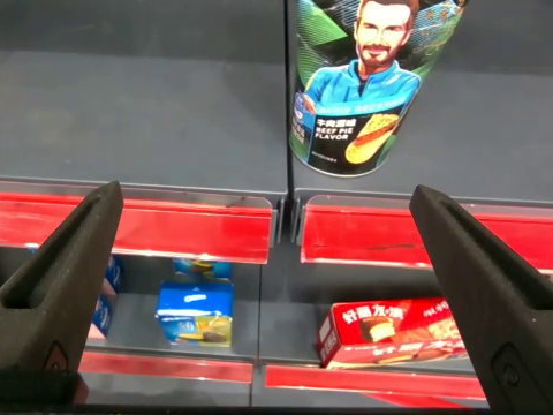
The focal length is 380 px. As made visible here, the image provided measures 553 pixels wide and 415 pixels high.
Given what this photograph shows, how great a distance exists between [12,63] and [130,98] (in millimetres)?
115

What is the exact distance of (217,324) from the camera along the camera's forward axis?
0.47m

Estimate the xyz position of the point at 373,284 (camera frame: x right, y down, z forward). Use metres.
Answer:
(0.152, 0.122, 0.618)

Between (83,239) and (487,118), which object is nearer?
(83,239)

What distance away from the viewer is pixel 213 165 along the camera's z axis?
9.98 inches

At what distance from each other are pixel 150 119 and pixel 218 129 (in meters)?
0.05

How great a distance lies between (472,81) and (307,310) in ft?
1.29

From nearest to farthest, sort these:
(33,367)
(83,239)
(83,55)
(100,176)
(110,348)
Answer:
(33,367) → (83,239) → (100,176) → (83,55) → (110,348)

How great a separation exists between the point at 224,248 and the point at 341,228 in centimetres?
7.4

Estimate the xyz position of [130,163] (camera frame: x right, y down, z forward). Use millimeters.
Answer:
(-100, -30, 250)

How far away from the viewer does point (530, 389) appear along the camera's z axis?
7.6 centimetres

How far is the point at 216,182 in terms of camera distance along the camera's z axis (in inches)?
9.59

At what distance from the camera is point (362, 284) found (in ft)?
2.02

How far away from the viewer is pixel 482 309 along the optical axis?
0.09 meters

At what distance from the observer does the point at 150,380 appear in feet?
1.81

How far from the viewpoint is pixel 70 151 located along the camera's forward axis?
0.25 meters

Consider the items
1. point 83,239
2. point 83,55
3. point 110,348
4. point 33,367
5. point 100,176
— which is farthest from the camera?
point 110,348

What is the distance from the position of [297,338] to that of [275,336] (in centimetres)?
3.2

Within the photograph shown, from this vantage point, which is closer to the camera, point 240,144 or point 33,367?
point 33,367

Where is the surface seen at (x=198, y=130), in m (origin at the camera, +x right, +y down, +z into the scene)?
(-0.058, -0.056, 0.273)

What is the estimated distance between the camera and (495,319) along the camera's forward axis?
8.7cm

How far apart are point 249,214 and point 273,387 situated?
1.400 feet

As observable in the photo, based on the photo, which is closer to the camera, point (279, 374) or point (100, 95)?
point (100, 95)
